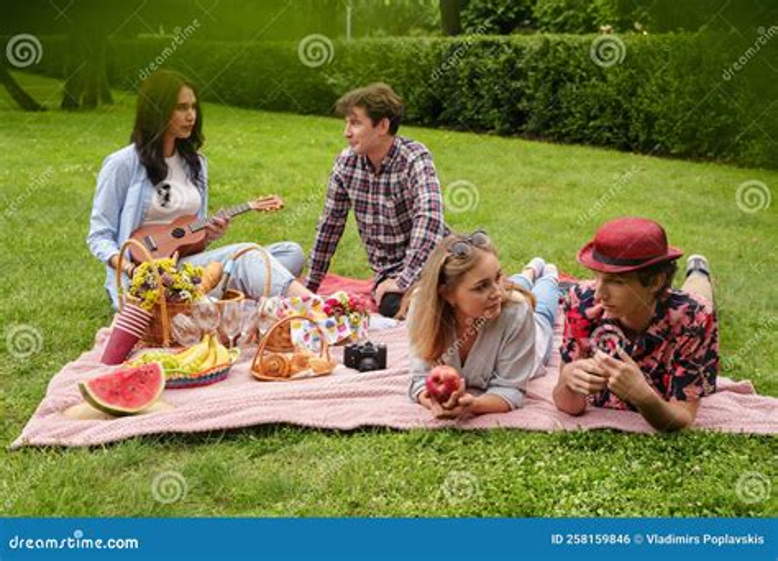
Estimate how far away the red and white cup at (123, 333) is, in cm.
474.6
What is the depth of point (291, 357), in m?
4.566
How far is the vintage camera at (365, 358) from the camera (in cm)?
466.0
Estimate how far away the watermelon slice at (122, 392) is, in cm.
408.6
